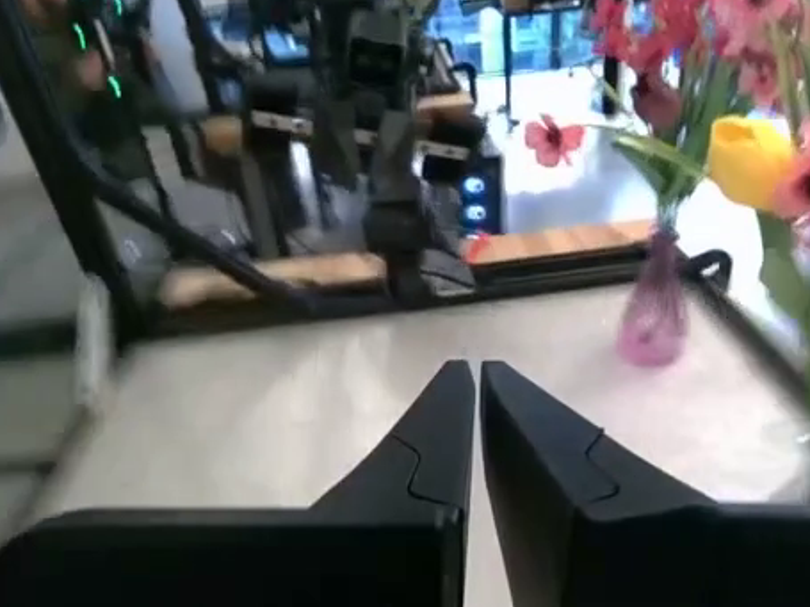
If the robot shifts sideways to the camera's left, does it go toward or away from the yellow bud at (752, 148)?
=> Away from.
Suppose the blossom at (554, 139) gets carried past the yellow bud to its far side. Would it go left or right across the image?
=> Right.
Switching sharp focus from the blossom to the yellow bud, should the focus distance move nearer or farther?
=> Nearer.
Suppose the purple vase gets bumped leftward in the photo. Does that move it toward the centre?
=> Yes.
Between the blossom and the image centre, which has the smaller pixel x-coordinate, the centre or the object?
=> The centre.
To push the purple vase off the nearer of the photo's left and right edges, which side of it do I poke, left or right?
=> Left.
